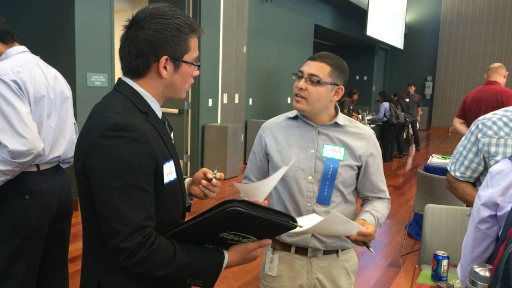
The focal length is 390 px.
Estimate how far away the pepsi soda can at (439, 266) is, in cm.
161.8
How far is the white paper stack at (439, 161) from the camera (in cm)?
410.2
